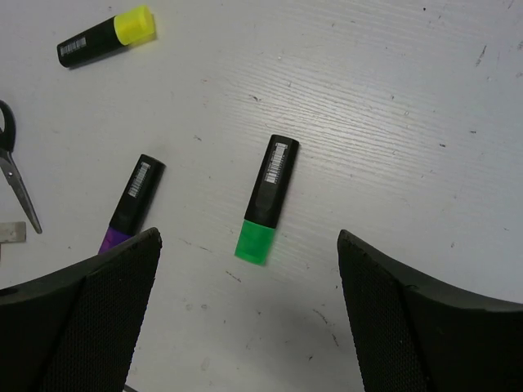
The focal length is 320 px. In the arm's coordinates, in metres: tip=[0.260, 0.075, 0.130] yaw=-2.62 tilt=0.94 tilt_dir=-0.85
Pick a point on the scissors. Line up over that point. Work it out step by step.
Scissors: at (8, 135)
Where the gripper would land: (292, 225)
Gap right in the picture: about -0.303 m
Gap up in the picture: about 0.091 m
Picture right, in the arm's axes = (cos(yaw), sin(yaw)) = (cos(-2.62), sin(-2.62)) = (-0.867, -0.498)
Picture up, in the arm's axes = (-sin(yaw), cos(yaw)) = (0.498, -0.867)
Move = gap right * picture right + gap up * picture up = -0.303 * (-0.867, -0.498) + 0.091 * (0.498, -0.867) = (0.308, 0.072) m
Goal = tip + move = (0.260, 0.075) + (0.308, 0.072) = (0.568, 0.147) m
Length of the move = sqrt(0.308^2 + 0.072^2) = 0.316 m
Lined up before the move (within 0.02 m)? 0.316 >= 0.02, so no
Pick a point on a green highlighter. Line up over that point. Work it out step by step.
Green highlighter: at (262, 214)
Where the gripper would land: (292, 225)
Gap right in the picture: about -0.021 m
Gap up in the picture: about 0.008 m
Picture right, in the arm's axes = (cos(yaw), sin(yaw)) = (cos(-2.62), sin(-2.62)) = (-0.867, -0.498)
Picture up, in the arm's axes = (-sin(yaw), cos(yaw)) = (0.498, -0.867)
Move = gap right * picture right + gap up * picture up = -0.021 * (-0.867, -0.498) + 0.008 * (0.498, -0.867) = (0.022, 0.004) m
Goal = tip + move = (0.260, 0.075) + (0.022, 0.004) = (0.282, 0.079) m
Length of the move = sqrt(0.022^2 + 0.004^2) = 0.022 m
Lined up before the move (within 0.02 m)? 0.022 >= 0.02, so no
